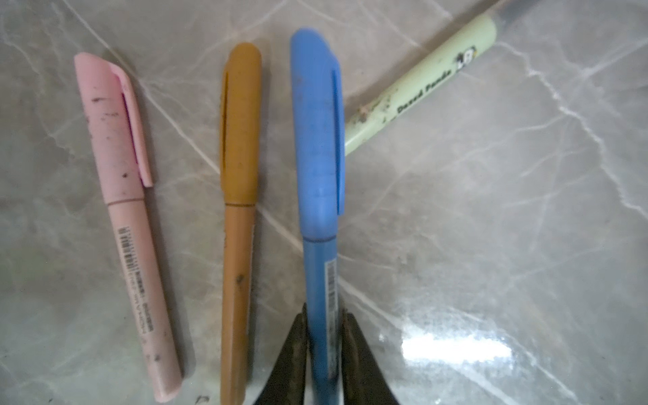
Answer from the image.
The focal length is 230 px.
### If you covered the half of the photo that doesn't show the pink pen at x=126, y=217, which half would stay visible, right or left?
left

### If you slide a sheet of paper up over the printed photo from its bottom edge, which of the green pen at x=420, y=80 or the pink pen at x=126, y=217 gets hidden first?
the pink pen

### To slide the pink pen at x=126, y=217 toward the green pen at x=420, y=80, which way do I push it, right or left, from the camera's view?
right

